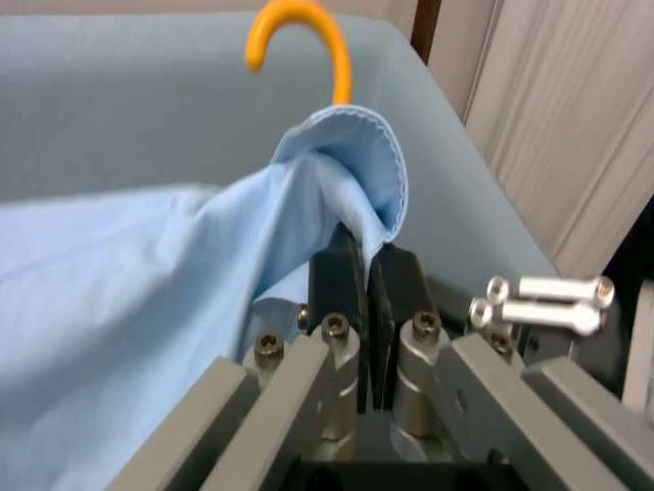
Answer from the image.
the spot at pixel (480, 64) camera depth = 1.078m
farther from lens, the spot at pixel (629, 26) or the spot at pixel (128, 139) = the spot at pixel (629, 26)
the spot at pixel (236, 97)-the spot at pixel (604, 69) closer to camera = the spot at pixel (236, 97)
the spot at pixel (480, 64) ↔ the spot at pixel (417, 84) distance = 0.570m
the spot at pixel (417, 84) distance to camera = 0.659m
